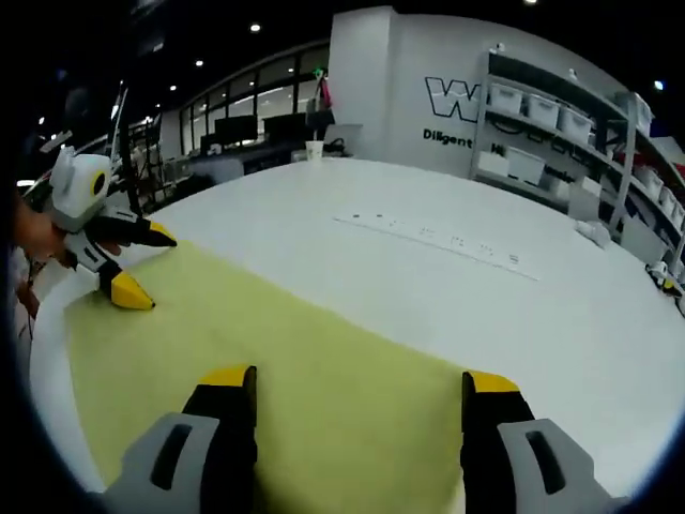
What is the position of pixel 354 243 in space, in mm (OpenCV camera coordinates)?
(0, -27, 257)

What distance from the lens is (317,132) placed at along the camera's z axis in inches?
84.39

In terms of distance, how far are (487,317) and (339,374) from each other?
0.128m

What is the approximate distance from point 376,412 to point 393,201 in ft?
1.168

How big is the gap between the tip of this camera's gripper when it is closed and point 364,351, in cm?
1.1

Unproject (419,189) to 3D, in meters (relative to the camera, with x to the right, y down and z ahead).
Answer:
(0.150, -0.185, 0.497)

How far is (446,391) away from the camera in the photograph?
11.2 centimetres

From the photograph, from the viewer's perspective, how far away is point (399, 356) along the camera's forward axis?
0.135 metres

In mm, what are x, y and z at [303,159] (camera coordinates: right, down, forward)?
(-498, -1047, 1966)

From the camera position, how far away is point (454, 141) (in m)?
1.922

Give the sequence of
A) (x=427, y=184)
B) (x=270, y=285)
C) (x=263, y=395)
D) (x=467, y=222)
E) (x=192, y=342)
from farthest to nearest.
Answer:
(x=427, y=184) → (x=467, y=222) → (x=270, y=285) → (x=192, y=342) → (x=263, y=395)

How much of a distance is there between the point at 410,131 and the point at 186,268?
97.85 inches

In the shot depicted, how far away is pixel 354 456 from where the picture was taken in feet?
0.266

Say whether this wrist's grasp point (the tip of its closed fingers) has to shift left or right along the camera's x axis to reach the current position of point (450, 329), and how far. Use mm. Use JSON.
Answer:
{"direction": "right", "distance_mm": 59}

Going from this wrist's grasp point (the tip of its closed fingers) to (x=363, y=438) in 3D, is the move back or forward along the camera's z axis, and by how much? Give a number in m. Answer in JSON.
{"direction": "back", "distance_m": 0.038}

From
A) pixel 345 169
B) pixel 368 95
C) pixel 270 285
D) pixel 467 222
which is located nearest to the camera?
pixel 270 285

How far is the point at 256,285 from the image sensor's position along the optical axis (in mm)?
186

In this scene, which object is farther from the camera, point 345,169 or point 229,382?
point 345,169

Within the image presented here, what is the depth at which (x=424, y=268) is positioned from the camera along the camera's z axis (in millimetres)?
221

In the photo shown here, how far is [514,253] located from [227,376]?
1.121 feet

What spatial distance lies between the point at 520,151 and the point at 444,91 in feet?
3.292

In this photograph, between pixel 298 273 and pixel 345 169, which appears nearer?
pixel 298 273

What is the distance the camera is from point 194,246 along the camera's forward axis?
0.787 ft

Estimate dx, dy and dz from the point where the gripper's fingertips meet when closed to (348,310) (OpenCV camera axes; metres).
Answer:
(-0.016, -0.023, 0.042)

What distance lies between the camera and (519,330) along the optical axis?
149 millimetres

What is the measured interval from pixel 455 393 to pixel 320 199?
1.192ft

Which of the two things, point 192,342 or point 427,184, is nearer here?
point 192,342
